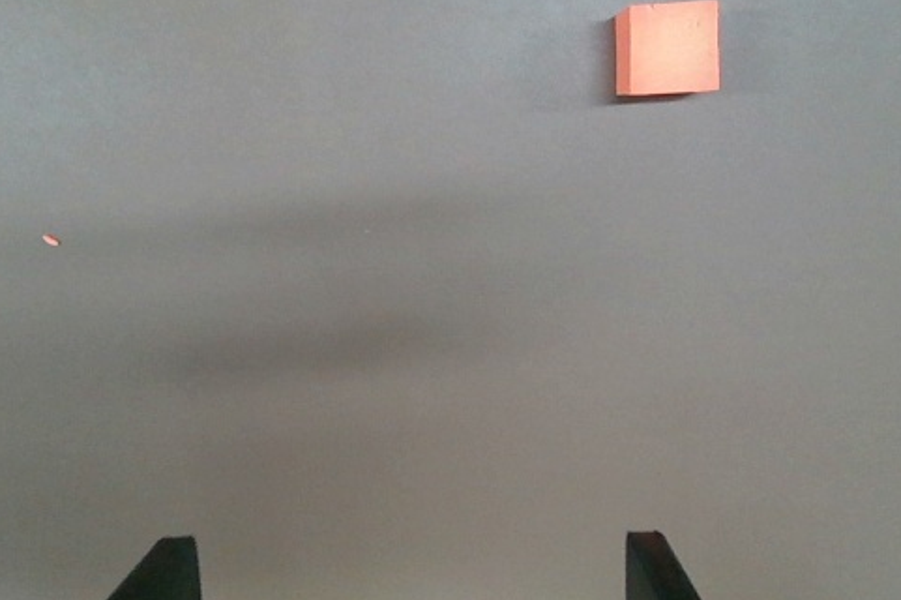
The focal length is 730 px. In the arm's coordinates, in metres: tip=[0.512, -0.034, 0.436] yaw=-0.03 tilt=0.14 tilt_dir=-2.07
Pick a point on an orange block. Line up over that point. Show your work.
Orange block: pixel (667, 51)
Where the gripper would land: (477, 223)
Gap right in the image ≈ 0.133 m
Gap up in the image ≈ 0.129 m
Image right, in the arm's axes = (cos(yaw), sin(yaw)) = (cos(-0.03), sin(-0.03)) = (1.000, -0.030)
Image up, in the arm's axes = (-sin(yaw), cos(yaw)) = (0.030, 1.000)
Move = gap right · image right + gap up · image up = 0.133 · (1.000, -0.030) + 0.129 · (0.030, 1.000) = (0.137, 0.125) m
Goal = tip + move = (0.512, -0.034) + (0.137, 0.125) = (0.649, 0.091) m
Distance to move = √(0.137² + 0.125²) = 0.185 m
Lined up before moving (within 0.02 m)? 0.185 ≥ 0.02, so no
